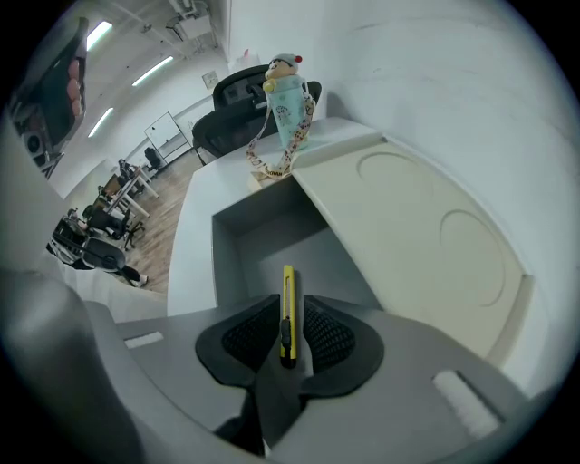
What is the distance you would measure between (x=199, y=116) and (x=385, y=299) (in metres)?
5.915

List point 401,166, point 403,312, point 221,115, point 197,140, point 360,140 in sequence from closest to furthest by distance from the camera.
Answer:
1. point 403,312
2. point 401,166
3. point 360,140
4. point 221,115
5. point 197,140

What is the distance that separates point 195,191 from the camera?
0.331 m

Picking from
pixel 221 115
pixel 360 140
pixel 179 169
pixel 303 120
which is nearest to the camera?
pixel 360 140

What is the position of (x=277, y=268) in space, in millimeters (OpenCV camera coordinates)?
(-15, 45, 150)

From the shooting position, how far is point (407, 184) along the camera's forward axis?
10.0 centimetres

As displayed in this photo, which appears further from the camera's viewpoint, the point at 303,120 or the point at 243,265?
the point at 303,120

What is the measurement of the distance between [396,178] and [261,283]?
17.5 cm

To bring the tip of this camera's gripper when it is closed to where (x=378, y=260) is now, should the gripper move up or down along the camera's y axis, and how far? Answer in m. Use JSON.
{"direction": "up", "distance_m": 0.033}

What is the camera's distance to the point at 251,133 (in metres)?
0.417

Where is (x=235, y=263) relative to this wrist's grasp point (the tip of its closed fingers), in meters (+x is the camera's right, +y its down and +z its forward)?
(-0.058, -0.013, 0.043)

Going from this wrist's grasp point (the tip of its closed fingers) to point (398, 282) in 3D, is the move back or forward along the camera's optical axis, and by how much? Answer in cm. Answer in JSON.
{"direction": "back", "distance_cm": 4.1}

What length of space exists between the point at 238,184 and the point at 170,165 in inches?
246.41

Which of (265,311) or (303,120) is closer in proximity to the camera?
(265,311)

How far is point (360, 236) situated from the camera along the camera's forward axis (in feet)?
0.289

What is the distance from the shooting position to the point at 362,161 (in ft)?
0.421

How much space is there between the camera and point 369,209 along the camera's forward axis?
0.097m

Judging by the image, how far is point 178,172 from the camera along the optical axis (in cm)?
306.8

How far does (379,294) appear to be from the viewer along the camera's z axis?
0.067 meters

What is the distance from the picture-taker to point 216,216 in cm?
15.2

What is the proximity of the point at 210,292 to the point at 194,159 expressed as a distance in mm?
4584

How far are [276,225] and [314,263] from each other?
72mm

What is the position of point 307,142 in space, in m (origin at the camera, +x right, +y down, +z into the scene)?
(0.043, -0.227, 0.326)

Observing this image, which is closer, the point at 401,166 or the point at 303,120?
the point at 401,166

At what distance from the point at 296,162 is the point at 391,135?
0.360m

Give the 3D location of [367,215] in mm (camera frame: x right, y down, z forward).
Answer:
(57, -10, 95)

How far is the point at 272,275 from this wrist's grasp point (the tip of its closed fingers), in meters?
0.043
